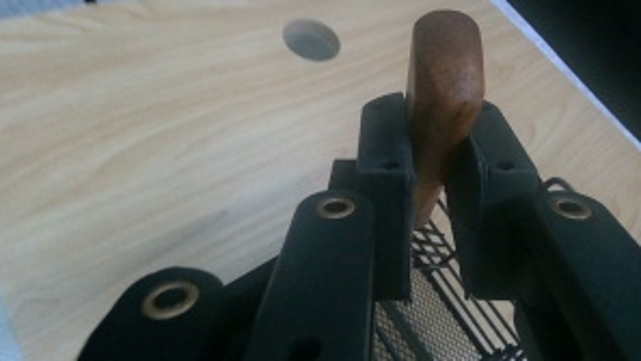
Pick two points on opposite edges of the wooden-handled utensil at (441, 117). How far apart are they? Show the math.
Real size ≈ 1.2 cm
Edges: (411, 117), (475, 117)
Size in pixels = 475 - 411 = 64 px
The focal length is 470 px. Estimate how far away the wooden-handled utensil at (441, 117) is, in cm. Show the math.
Depth = focal length × real size / size in pixels = 470 × 1.2 / 64 = 8.8 cm
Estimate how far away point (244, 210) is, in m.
0.290
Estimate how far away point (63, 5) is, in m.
1.049
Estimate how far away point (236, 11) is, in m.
0.389
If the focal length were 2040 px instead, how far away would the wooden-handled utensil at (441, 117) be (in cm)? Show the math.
Depth = focal length × real size / size in pixels = 2040 × 1.2 / 64 = 38.2 cm
